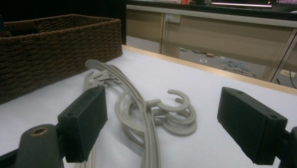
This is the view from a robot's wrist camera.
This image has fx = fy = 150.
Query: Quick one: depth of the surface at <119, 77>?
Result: 0.351 m.
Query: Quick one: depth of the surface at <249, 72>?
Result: 1.854 m.
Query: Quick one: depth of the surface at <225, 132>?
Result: 0.260 m.
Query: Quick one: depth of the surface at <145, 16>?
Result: 1.776 m.
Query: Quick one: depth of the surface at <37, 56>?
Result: 0.330 m.
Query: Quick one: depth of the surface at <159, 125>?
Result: 0.270 m.
